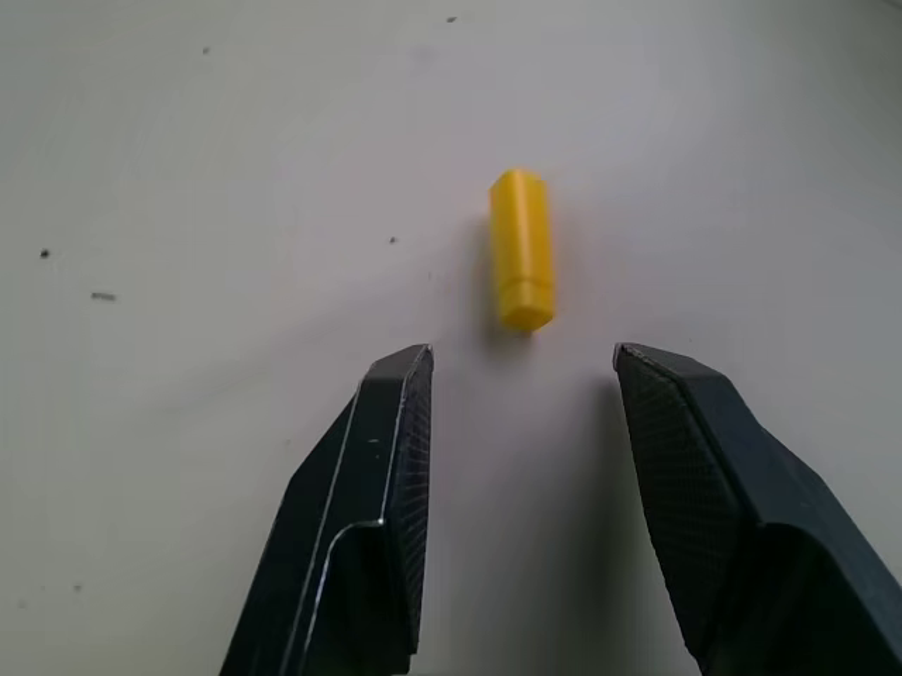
Question: The yellow cap is how far from the camera? No need to be exact.
Answer: The camera is 11 centimetres from the yellow cap.

Question: Can the hand, opened 2.6 centimetres, get around the yellow cap? (Y/N)
Answer: Y

Question: Along its longest axis, how long is the yellow cap? No need to be exact.
Answer: I'd guess 3 centimetres.

